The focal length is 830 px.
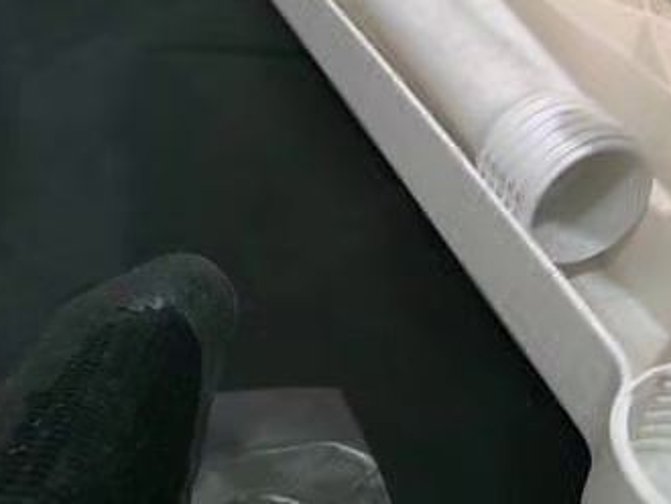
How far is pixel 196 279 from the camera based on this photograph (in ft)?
0.305

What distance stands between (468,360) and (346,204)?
0.082 metres

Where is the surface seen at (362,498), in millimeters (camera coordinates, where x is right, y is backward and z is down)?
(7, -197, 57)

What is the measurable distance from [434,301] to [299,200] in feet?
0.223

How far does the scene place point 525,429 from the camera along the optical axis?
224 mm

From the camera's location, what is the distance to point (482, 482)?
21.1 centimetres

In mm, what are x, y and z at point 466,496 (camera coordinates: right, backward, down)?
(33, -208, 60)

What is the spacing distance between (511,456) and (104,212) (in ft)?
0.516

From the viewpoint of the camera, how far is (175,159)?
0.315 m

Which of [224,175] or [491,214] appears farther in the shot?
[224,175]

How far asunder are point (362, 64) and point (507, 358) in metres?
0.128

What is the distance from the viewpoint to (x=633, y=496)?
0.177 meters

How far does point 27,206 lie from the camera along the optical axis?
289 millimetres

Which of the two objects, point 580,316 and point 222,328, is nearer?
point 222,328

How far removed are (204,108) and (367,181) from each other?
3.16 inches

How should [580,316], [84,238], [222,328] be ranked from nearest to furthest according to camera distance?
[222,328] → [580,316] → [84,238]

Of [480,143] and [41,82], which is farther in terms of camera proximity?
[41,82]

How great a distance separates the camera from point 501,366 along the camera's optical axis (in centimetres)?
24.2

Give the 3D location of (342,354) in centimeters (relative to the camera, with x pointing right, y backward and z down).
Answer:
(0.3, -24.4, 2.9)

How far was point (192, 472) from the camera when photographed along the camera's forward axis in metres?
0.089

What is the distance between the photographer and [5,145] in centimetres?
31.4

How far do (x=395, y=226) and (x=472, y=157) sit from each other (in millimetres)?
39

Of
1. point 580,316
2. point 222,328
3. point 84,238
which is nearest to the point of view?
point 222,328
